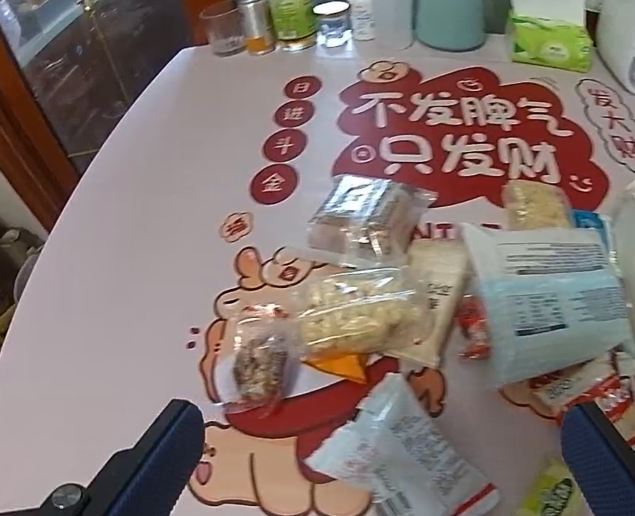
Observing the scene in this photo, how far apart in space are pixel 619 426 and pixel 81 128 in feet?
5.354

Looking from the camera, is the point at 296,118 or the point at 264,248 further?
the point at 296,118

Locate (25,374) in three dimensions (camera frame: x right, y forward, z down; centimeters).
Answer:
(-32.8, 39.1, 11.9)

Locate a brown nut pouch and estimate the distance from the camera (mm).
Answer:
(259,366), 327 mm

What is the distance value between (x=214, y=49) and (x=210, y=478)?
684 mm

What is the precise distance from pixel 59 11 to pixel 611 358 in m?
1.630

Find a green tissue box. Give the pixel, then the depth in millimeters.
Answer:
[550, 40], 538 millimeters

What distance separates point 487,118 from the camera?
50.7 centimetres

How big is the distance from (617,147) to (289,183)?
1.374ft

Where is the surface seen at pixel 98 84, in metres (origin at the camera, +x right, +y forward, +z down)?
(-0.742, 1.245, -0.575)

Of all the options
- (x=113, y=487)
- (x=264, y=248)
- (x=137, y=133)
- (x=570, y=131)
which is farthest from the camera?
(x=137, y=133)

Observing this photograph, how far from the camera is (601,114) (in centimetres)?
49.5

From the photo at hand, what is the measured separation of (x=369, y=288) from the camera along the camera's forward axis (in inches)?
13.01

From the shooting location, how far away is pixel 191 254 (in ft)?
1.456

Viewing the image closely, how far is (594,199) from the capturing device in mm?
407

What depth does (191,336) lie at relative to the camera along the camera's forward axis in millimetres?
386

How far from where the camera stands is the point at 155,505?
82 millimetres

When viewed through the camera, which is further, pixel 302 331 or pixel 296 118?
pixel 296 118

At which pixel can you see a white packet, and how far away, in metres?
(404, 469), 0.243 metres

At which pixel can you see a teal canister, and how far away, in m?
(448, 8), 0.562 m

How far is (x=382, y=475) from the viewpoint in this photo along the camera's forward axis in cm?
23.9

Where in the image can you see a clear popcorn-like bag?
(356, 309)
